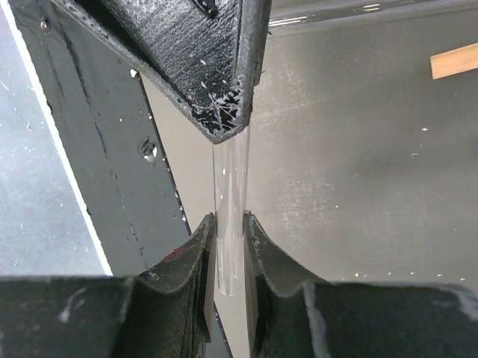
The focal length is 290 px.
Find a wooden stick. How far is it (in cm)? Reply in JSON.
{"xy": [460, 60], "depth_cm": 15.2}
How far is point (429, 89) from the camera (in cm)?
16.9
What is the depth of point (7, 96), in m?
0.309
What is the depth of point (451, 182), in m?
0.177
